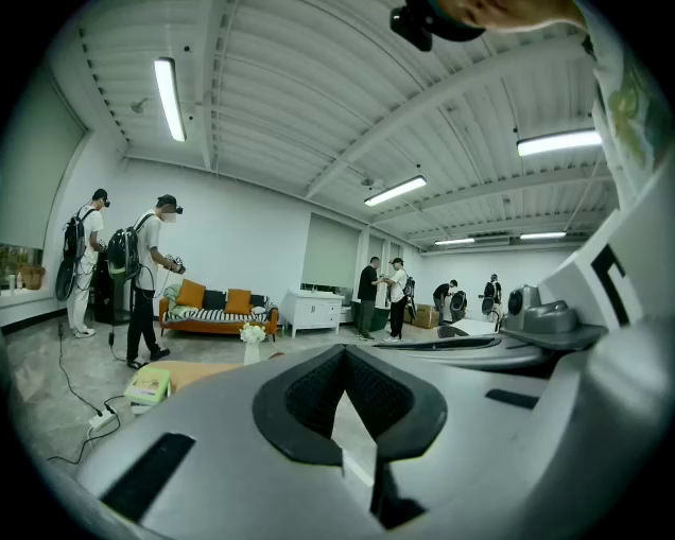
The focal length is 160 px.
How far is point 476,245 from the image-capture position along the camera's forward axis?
12.623 ft

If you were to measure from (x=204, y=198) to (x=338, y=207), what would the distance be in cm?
263.7

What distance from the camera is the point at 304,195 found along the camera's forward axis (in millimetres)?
2974

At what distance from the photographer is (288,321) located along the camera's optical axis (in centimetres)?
283.2

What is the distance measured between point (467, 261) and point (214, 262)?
6342mm

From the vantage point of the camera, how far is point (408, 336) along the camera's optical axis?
10.552 feet

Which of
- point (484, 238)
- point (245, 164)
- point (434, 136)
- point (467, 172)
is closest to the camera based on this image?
point (434, 136)

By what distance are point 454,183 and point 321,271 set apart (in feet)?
10.103

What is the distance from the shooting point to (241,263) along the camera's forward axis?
8.377ft

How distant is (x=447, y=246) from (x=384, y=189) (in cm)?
362.6

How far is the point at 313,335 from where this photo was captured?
2.795m

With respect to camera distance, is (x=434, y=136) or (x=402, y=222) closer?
(x=434, y=136)

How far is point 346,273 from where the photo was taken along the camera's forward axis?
393.8 cm

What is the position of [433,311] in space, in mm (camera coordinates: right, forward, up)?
(2681, 3997, -1166)

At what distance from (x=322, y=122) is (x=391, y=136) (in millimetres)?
819

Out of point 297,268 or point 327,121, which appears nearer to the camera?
point 327,121

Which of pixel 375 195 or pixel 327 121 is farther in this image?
pixel 375 195

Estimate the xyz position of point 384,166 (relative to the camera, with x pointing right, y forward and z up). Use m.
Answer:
(0.686, 2.041, 1.525)

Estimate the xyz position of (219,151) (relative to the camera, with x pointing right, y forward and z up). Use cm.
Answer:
(-186.2, 182.0, 185.9)

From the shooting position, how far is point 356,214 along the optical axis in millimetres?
3705

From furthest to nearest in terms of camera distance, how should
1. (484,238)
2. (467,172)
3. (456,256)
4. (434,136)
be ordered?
(456,256) → (484,238) → (467,172) → (434,136)

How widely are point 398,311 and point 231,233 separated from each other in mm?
3374

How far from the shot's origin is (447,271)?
456.4 cm
